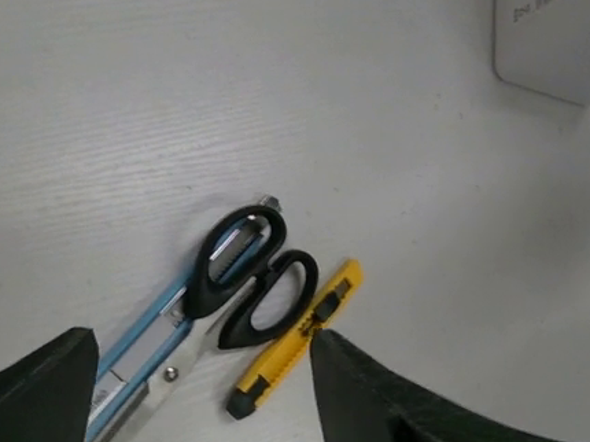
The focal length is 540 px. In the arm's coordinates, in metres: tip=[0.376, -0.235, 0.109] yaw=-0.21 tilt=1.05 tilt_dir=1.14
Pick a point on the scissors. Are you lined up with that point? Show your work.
Scissors: pixel (220, 308)
Where the gripper would land if lowered vertically: (136, 341)
Offset right in the image ≈ 0.038 m
Offset up in the image ≈ 0.015 m
Image right, in the arm's axes = (cos(yaw), sin(yaw)) = (cos(-0.21), sin(-0.21)) = (0.978, -0.208)
Image up, in the arm's axes = (-sin(yaw), cos(yaw)) = (0.208, 0.978)
Move = offset right · image right + offset up · image up = 0.038 · (0.978, -0.208) + 0.015 · (0.208, 0.978) = (0.040, 0.007) m
Goal = tip + move = (0.376, -0.235) + (0.040, 0.007) = (0.416, -0.228) m
Distance to move = √(0.040² + 0.007²) = 0.041 m
Lined up (within 0.02 m)? 0.041 ≥ 0.02, so no
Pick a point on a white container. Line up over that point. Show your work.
White container: pixel (576, 4)
Where the gripper would land if lowered vertically: (136, 341)
Offset right in the image ≈ 0.220 m
Offset up in the image ≈ 0.175 m
Image right, in the arm's axes = (cos(yaw), sin(yaw)) = (cos(-0.21), sin(-0.21)) = (0.978, -0.208)
Image up, in the arm's axes = (-sin(yaw), cos(yaw)) = (0.208, 0.978)
Move = offset right · image right + offset up · image up = 0.220 · (0.978, -0.208) + 0.175 · (0.208, 0.978) = (0.252, 0.125) m
Goal = tip + move = (0.376, -0.235) + (0.252, 0.125) = (0.628, -0.110) m
Distance to move = √(0.252² + 0.125²) = 0.281 m
Already lined up (within 0.02 m)? 0.281 ≥ 0.02, so no
